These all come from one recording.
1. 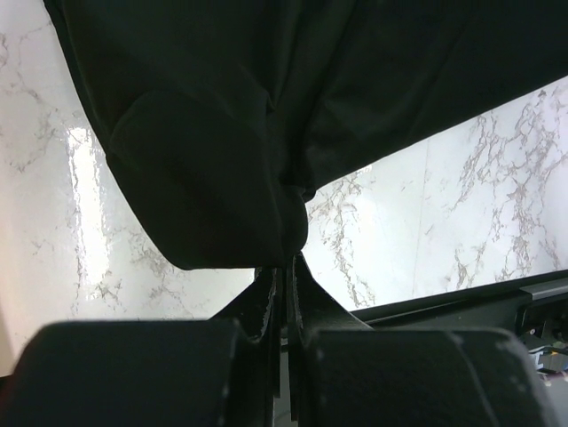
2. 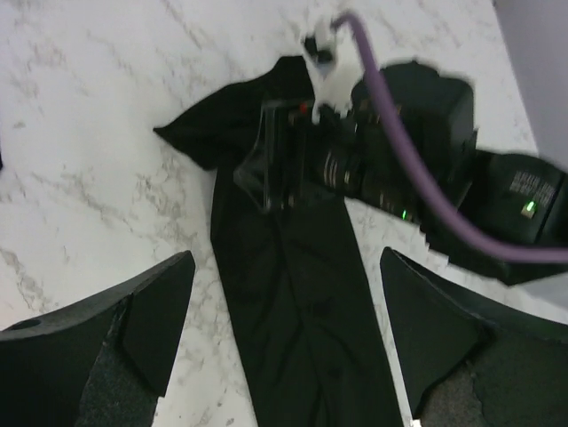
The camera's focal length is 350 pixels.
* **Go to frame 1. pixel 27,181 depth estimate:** 230 mm
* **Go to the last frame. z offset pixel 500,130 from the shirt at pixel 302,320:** 187 mm
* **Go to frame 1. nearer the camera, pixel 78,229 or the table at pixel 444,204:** pixel 78,229
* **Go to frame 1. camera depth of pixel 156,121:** 217 mm
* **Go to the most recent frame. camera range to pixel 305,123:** 292 mm
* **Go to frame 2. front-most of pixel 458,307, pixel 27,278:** pixel 458,307
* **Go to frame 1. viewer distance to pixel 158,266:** 275 mm
